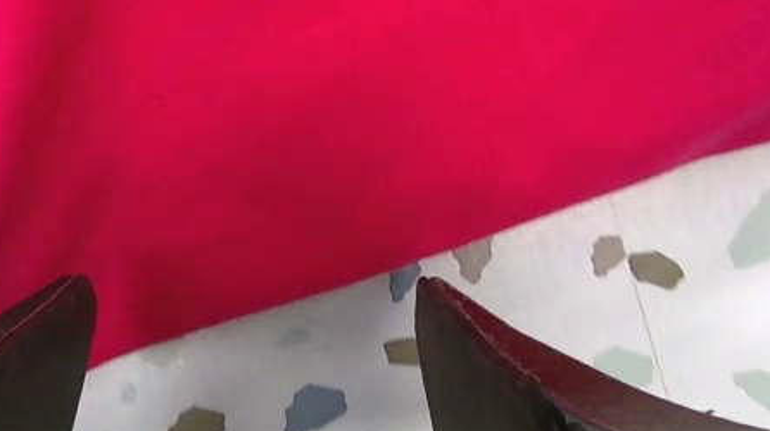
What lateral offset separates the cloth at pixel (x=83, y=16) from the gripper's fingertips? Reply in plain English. The TCP must translate sideways to align with the cloth at pixel (x=83, y=16), by 1.5 in to the left.
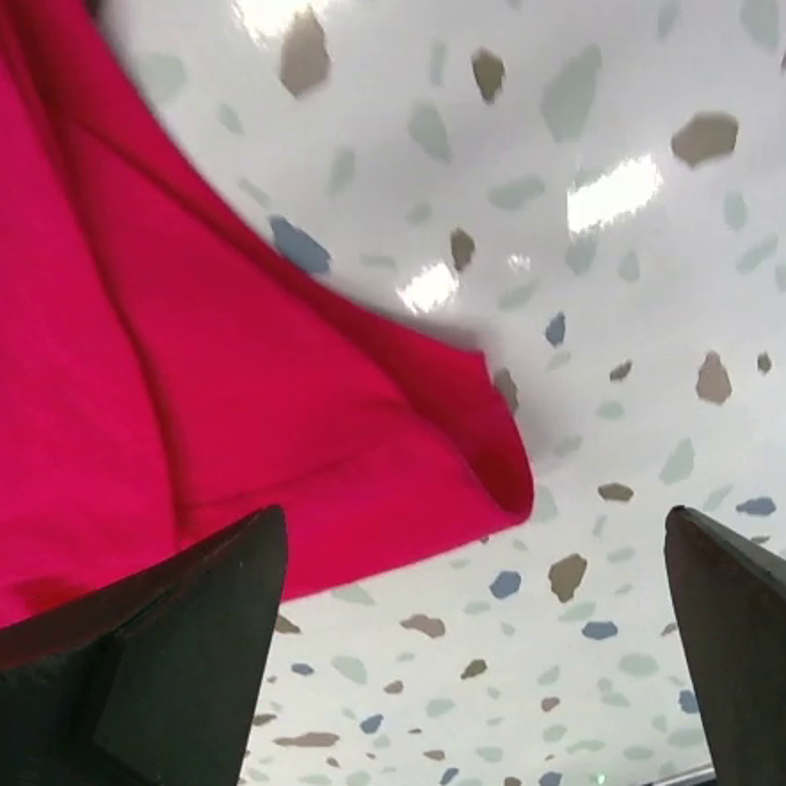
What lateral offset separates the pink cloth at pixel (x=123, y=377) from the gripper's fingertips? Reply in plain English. The TCP must translate sideways to align with the pink cloth at pixel (x=123, y=377), by 4.4 in to the left.
